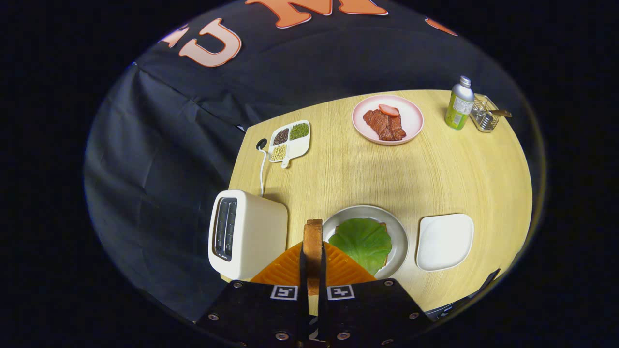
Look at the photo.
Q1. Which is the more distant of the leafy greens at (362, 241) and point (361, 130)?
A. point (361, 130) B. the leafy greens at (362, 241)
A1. A

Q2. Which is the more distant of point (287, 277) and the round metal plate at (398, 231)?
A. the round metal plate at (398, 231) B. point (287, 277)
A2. A

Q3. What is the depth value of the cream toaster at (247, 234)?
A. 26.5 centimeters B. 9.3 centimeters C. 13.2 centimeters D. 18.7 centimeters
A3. A

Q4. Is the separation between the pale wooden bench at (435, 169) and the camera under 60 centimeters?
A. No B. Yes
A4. B

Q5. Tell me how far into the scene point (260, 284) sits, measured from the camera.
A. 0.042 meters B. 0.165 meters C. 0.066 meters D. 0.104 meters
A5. C

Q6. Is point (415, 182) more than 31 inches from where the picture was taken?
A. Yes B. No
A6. B

